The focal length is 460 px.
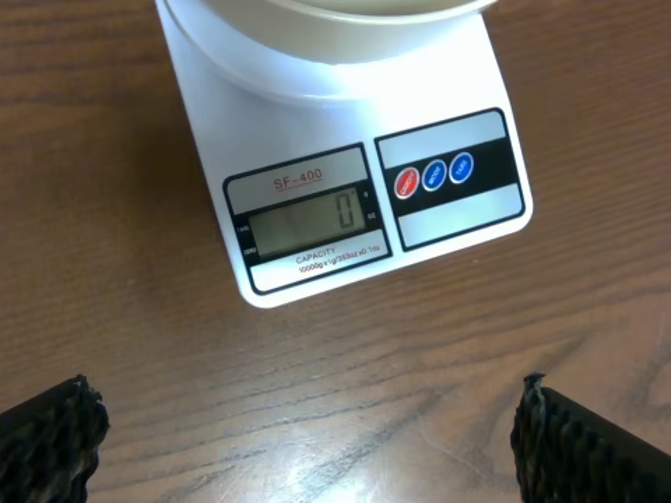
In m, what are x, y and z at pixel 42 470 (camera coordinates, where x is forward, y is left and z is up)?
(0.078, 0.053, -0.039)

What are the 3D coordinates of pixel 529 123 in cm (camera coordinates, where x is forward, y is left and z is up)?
(25.1, -10.4, 6.9)

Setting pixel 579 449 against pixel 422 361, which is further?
pixel 422 361

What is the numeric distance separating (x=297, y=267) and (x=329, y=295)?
0.026 metres

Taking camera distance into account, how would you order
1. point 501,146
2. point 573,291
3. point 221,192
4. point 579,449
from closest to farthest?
1. point 579,449
2. point 221,192
3. point 501,146
4. point 573,291

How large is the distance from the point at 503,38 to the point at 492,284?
13.5cm

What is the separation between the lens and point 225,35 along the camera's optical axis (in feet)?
0.623

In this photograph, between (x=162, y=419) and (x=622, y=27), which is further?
(x=622, y=27)

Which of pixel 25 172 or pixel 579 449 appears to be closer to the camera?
pixel 579 449

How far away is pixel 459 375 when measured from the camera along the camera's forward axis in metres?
0.232

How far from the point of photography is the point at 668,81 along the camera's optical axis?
0.877ft

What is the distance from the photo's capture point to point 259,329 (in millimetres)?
217

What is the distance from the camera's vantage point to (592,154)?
25.5 cm

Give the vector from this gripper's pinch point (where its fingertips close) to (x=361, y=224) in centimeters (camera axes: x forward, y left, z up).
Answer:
(11.9, -1.8, 4.7)

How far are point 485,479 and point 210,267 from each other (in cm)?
17.3

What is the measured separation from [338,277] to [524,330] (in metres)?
0.105

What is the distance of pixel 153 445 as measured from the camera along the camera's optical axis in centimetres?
20.5

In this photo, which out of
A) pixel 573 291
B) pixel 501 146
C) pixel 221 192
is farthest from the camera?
pixel 573 291

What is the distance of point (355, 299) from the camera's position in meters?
0.226

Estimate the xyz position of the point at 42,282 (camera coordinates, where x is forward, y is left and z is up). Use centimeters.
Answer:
(20.3, 13.6, -1.5)

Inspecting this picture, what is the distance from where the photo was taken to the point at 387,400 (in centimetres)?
22.5

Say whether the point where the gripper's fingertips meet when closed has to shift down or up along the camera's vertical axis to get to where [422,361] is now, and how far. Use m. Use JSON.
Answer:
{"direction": "down", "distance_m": 0.021}

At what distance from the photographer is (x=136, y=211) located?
212mm

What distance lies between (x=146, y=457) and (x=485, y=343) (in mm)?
174

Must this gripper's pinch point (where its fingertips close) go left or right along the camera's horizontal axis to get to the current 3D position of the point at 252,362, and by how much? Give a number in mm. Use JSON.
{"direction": "left", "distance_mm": 34}

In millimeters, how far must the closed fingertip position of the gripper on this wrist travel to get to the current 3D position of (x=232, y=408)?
132

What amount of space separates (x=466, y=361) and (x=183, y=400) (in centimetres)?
14.0
